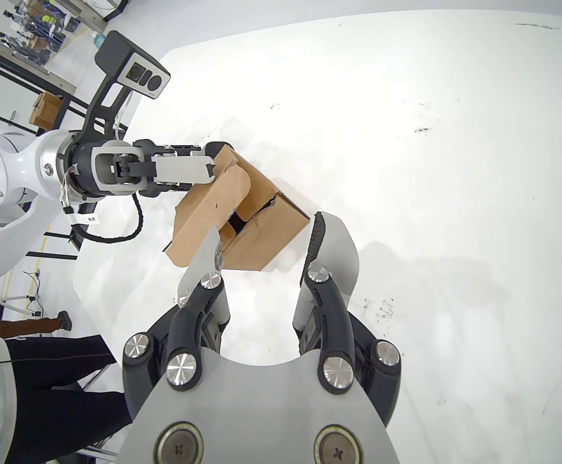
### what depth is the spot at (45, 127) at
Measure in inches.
34.7

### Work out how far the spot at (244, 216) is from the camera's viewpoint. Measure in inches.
7.2

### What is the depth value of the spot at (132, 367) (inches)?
2.5

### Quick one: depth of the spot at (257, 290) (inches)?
9.5

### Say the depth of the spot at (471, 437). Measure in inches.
5.0

